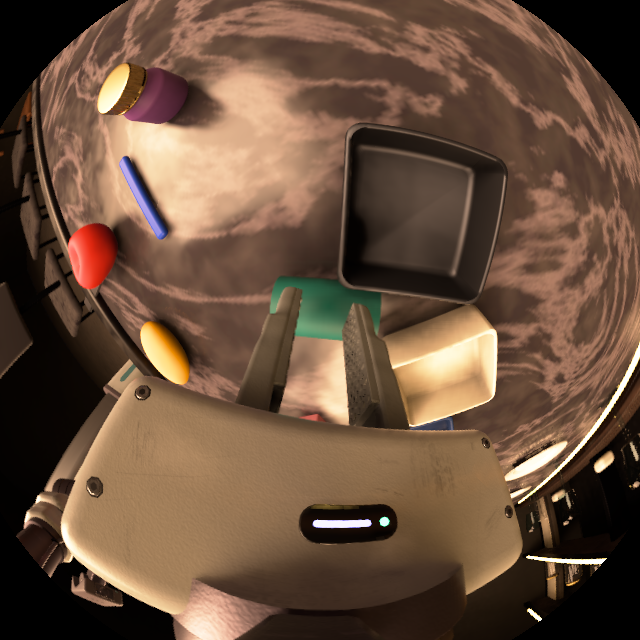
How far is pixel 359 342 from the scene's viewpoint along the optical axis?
102mm

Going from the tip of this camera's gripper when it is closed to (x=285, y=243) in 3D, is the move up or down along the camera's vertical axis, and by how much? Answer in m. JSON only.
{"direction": "up", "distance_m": 0.048}

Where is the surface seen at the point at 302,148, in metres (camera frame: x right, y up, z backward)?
(-0.013, 0.124, -0.129)

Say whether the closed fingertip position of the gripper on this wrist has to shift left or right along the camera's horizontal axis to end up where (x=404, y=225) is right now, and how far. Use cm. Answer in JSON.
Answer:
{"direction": "right", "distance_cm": 5.9}

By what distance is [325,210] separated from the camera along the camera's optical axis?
15.3 centimetres

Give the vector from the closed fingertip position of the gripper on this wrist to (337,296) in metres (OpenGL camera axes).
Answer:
(0.009, 0.003, -0.004)

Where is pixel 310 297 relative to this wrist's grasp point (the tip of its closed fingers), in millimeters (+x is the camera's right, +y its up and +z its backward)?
(-9, 3, -5)

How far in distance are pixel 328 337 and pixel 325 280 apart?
41 mm

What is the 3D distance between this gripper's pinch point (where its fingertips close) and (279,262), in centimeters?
6.1

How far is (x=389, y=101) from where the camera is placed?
0.327ft

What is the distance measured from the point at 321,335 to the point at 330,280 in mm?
40

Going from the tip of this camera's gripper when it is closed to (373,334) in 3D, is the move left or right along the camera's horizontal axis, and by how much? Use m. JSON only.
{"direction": "right", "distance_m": 0.023}

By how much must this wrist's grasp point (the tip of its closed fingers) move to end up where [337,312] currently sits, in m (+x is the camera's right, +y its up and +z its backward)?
(0.009, -0.008, -0.002)

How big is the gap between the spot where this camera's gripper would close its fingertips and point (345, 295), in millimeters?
16

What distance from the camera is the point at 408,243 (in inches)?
6.03

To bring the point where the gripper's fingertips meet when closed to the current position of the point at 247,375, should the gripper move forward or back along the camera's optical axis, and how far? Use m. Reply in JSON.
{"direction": "back", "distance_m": 0.079}

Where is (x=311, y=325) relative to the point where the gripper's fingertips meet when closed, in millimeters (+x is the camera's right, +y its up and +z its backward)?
(-8, -16, -8)

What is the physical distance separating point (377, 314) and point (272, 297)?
0.07m

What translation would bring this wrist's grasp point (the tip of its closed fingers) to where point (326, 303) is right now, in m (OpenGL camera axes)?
(0.002, -0.002, -0.003)

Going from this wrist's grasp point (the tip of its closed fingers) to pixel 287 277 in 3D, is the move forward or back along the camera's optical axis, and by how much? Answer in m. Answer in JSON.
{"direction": "forward", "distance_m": 0.018}
